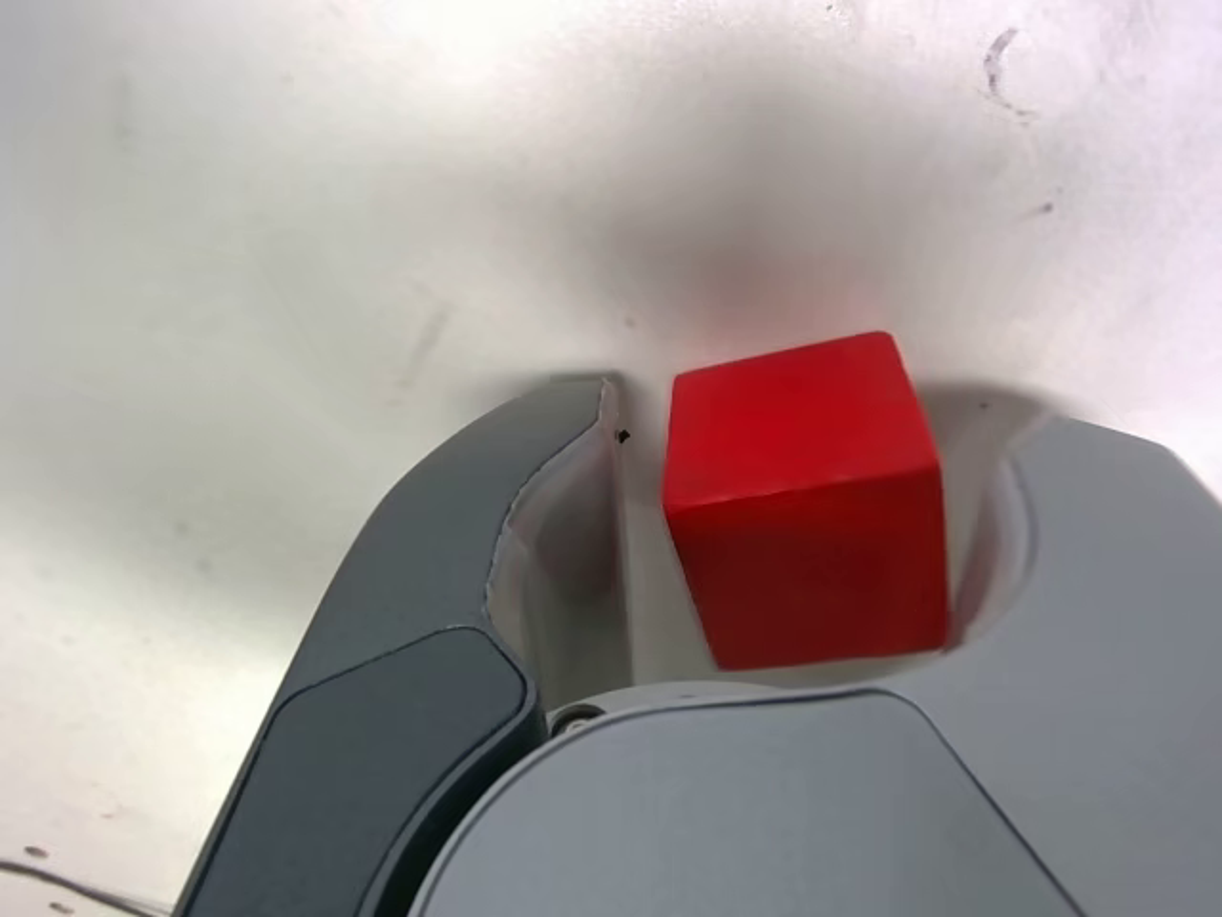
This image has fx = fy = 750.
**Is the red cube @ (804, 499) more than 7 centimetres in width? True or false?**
False.

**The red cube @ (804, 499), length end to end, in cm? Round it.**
Approx. 5 centimetres.

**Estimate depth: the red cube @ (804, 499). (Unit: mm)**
Approx. 105 millimetres.

